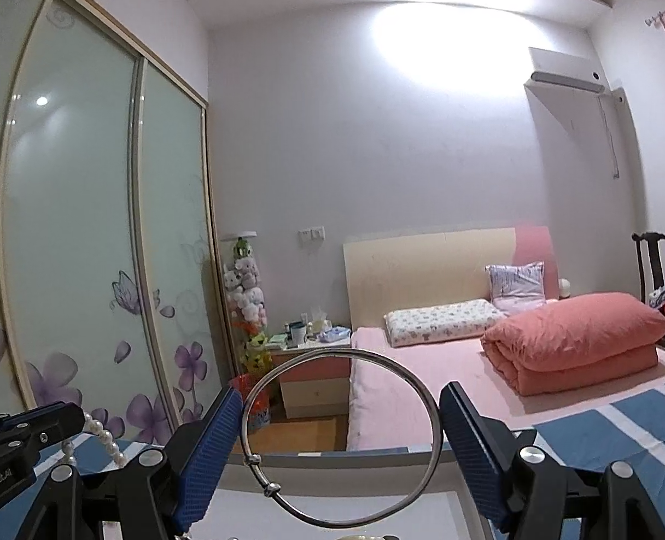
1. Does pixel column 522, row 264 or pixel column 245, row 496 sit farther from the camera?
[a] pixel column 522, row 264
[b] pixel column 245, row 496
a
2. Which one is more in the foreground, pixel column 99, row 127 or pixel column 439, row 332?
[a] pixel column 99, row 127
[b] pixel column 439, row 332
a
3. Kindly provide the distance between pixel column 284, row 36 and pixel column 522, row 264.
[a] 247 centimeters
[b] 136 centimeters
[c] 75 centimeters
a
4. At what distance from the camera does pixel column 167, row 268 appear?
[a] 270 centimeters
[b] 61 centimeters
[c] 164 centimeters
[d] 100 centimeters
c
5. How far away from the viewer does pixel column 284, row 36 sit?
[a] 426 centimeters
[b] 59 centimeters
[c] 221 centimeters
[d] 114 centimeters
c
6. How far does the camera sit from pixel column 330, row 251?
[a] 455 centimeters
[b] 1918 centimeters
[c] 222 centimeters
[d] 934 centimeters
c
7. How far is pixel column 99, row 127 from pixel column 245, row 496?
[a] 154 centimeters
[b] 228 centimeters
a
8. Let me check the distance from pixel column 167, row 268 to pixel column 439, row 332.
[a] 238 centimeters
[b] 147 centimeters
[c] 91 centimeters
b
